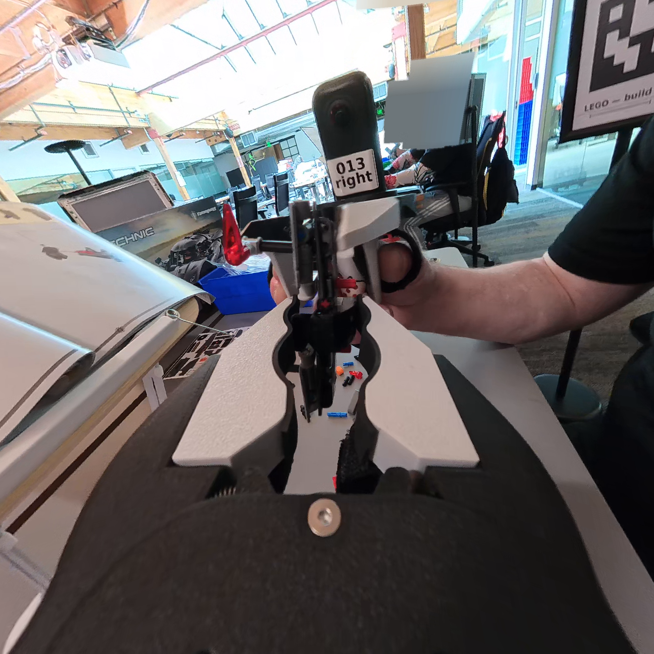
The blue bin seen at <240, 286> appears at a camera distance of 62.2 centimetres.
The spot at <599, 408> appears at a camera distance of 98.5 centimetres.
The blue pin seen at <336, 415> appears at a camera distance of 33.2 centimetres.
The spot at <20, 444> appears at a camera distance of 14.6 centimetres.
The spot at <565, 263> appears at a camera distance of 32.1 centimetres.
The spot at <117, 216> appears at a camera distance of 78.7 centimetres.
